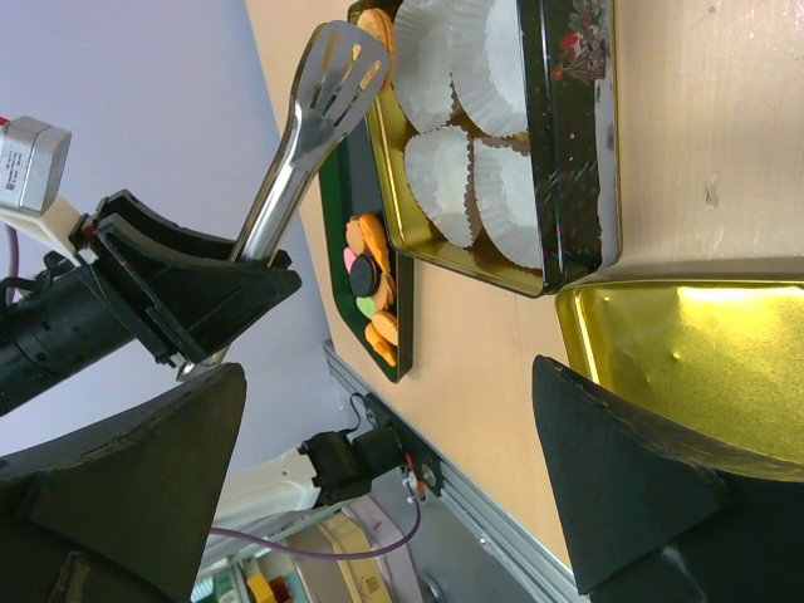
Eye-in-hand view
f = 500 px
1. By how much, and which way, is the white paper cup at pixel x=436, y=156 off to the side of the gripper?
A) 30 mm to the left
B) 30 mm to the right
B)
